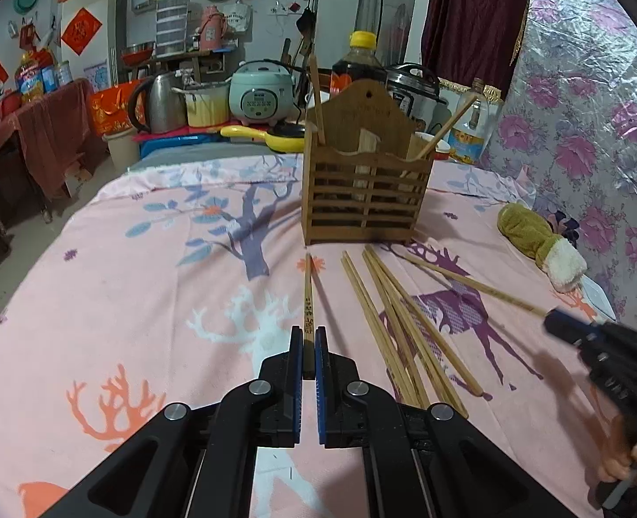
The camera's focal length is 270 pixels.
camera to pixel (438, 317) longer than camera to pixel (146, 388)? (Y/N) Y
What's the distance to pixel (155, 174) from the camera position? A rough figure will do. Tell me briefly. Close to 437 millimetres.
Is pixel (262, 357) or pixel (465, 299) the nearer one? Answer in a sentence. Pixel (262, 357) is closer.
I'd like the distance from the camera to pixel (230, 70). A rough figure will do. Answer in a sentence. That's 1735 millimetres.
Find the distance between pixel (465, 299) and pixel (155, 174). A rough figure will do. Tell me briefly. About 549 millimetres apart.
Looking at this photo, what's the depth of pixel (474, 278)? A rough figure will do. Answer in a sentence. I'd estimate 301 millimetres.
